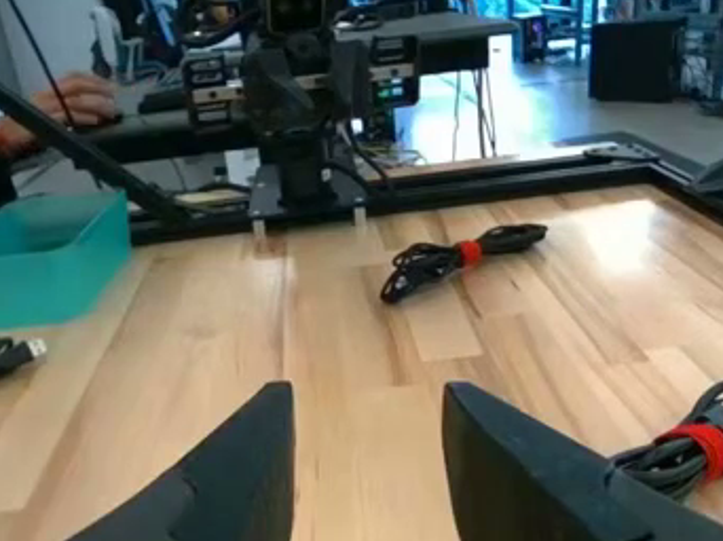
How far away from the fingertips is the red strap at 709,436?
Approx. 27.1 centimeters
